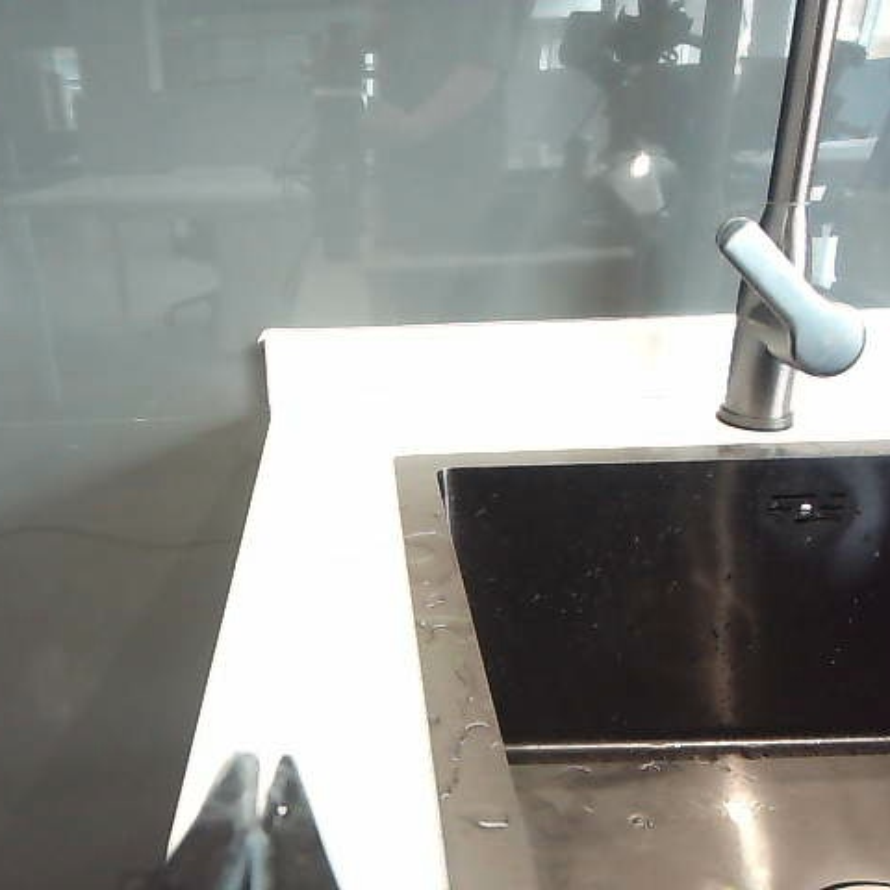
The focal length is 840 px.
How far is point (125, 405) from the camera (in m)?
0.64
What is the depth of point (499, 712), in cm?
55.1
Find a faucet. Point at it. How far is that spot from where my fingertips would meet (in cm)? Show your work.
Where the fingertips would meet: at (263, 784), depth ≈ 9.5 cm
Faucet: at (794, 329), depth ≈ 47.8 cm
Forward = object depth − fingertip depth = 47.8 − 9.5 = 38.3 cm
Right of the fingertips ≈ 26.3 cm
Down from the fingertips ≈ -10.5 cm
Total distance = √(forward² + right² + down²) = √(38.3² + 26.3² + (-10.5)²) = 47.6 cm
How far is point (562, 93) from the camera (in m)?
0.57
